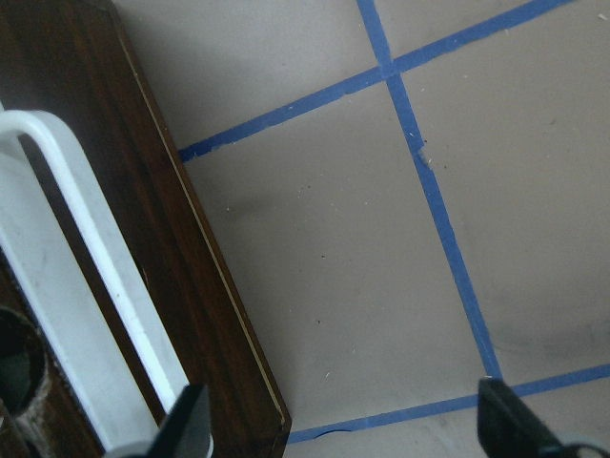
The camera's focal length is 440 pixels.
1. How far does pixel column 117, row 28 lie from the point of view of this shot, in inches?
11.8 in
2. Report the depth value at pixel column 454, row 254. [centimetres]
30.3 cm
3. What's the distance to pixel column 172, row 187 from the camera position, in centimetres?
29.9 cm
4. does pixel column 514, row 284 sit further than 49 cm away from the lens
No
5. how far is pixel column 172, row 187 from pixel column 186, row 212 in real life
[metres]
0.019 m
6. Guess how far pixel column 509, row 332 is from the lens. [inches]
12.1 in
